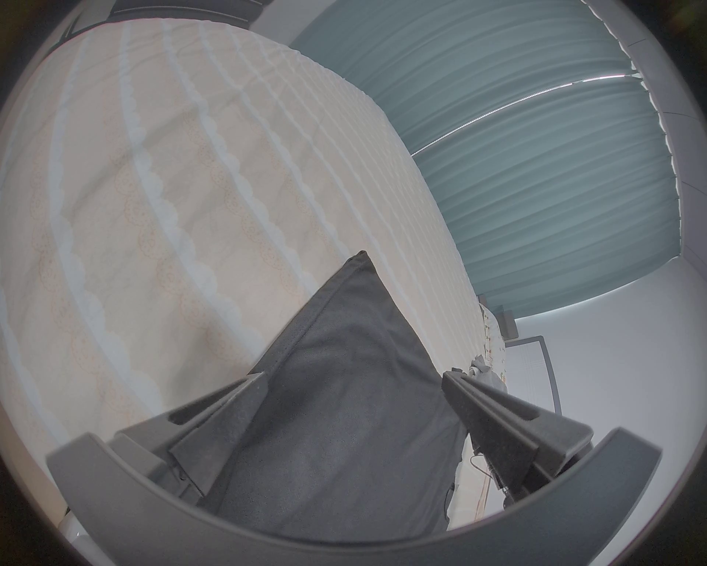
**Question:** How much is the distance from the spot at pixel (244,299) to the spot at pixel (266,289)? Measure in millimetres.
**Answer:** around 21 millimetres

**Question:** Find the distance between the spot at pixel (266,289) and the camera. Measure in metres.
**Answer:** around 0.148 metres

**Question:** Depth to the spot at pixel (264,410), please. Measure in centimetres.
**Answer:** around 11.2 centimetres

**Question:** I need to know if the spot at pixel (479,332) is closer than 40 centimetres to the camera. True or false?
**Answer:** false

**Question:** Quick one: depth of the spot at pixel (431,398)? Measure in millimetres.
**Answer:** around 297 millimetres

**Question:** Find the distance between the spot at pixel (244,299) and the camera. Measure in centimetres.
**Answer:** around 13.2 centimetres

